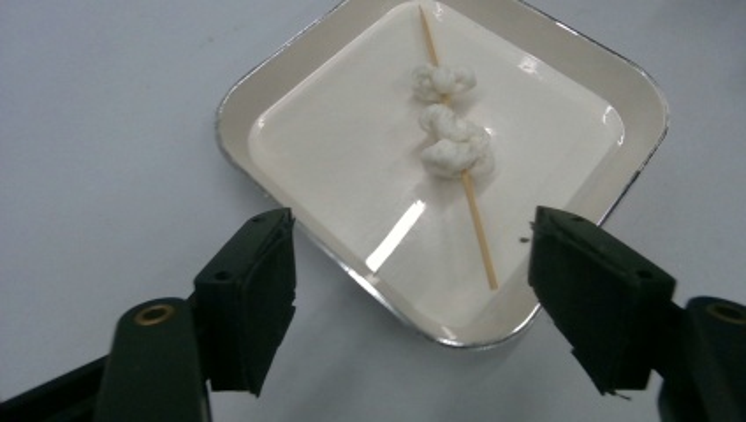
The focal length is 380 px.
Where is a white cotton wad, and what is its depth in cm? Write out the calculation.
Location: (438, 81)
Opposite edges: (414, 82), (475, 82)
Apparent size = 475 − 414 = 61 px
Actual size ≈ 2.9 cm
Depth = focal length × actual size ÷ apparent size = 380 × 2.9 ÷ 61 = 18.1 cm
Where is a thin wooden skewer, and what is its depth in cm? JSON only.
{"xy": [467, 181], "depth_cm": 16.1}
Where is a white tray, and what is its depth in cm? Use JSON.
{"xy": [322, 136], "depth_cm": 17.4}
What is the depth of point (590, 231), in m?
0.083
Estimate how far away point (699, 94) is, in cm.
18.2
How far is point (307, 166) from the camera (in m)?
0.168
